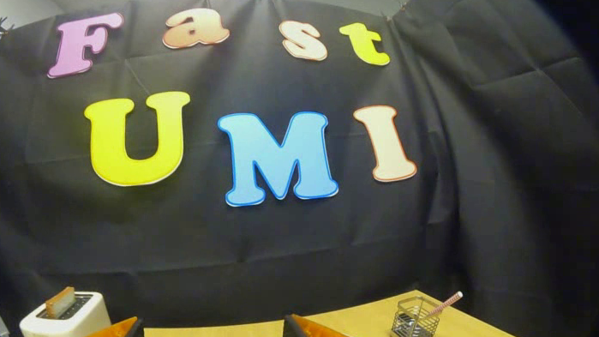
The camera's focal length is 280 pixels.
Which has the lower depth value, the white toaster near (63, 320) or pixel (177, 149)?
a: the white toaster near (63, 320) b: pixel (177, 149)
a: the white toaster near (63, 320)
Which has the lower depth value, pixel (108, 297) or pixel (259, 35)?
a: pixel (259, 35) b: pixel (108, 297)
b: pixel (108, 297)
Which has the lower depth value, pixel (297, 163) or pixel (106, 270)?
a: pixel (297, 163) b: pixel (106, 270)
b: pixel (106, 270)
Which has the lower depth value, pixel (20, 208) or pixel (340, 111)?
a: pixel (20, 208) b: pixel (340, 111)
a: pixel (20, 208)
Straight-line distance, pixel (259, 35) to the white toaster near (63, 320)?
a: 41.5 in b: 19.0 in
a: 41.5 in
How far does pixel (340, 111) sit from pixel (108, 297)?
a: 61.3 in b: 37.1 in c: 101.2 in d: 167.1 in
b: 37.1 in
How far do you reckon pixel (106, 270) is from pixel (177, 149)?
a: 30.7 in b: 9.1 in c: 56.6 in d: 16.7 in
d: 16.7 in
